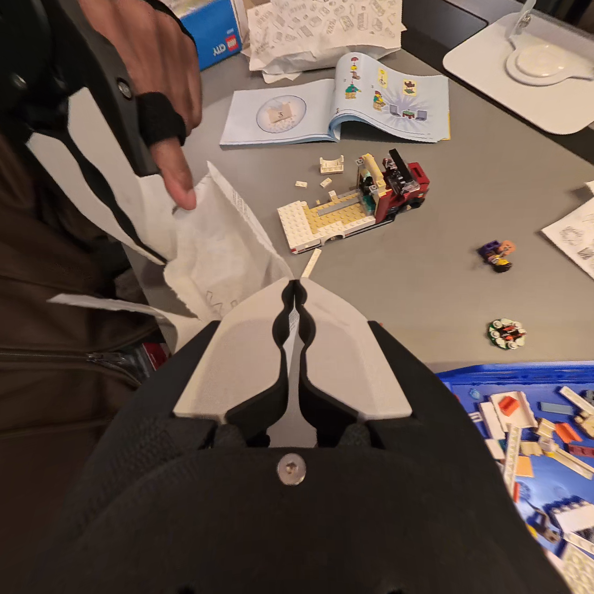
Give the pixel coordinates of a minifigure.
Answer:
(496,257)

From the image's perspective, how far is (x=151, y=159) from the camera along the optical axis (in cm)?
13.7

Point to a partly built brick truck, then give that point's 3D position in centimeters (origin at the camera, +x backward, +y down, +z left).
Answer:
[354,206], at (-32.2, -11.7, -7.4)

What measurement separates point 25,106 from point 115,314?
0.237 metres

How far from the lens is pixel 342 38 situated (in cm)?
39.6

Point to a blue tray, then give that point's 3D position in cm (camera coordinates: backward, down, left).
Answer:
(482,369), at (-17.2, 5.0, -12.8)

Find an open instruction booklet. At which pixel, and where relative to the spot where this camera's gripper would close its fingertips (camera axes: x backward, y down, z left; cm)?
(321, 112), offset (-25.2, -28.4, -4.0)

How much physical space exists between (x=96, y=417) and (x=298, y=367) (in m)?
0.195

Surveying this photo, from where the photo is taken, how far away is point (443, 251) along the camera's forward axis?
1.004ft

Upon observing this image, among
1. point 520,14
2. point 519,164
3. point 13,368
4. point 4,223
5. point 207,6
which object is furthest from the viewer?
point 207,6

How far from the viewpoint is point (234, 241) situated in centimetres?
17.3

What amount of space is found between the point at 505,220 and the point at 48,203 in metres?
0.538

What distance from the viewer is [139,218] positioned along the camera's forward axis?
147 mm

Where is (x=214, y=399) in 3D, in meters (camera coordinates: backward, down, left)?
(-0.067, 0.028, 0.022)

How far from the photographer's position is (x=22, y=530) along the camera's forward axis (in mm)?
156

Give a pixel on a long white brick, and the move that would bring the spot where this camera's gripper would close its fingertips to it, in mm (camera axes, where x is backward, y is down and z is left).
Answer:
[312,263], offset (-179, -35, -20)

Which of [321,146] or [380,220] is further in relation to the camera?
[321,146]

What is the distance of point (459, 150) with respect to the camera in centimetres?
34.5

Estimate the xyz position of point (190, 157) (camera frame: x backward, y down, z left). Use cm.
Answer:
(-42.2, -23.7, 18.1)

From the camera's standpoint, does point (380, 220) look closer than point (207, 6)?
Yes

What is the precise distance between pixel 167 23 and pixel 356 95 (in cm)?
28.0

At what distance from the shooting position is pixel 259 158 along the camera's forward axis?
1.306 feet
